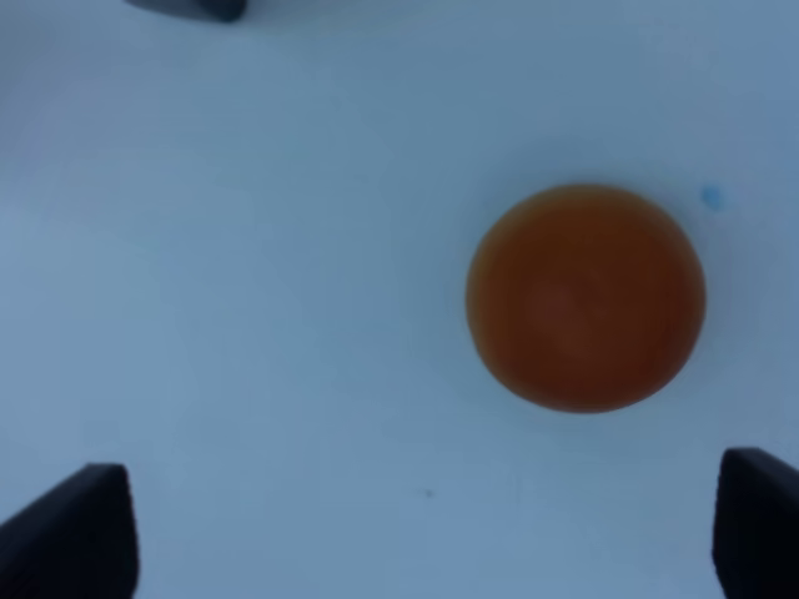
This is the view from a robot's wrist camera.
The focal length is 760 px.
**Question:** How far left/right must the TCP travel to sit in line with the red-orange peach-like fruit at column 586, row 298, in metres? Digits only. Use signs: + is left.
**Answer:** -0.052

**Question:** The red-orange peach-like fruit at column 586, row 298 — how far ahead of the fingertips along the approach axis, in metres? Digits only.
**Answer:** 0.096

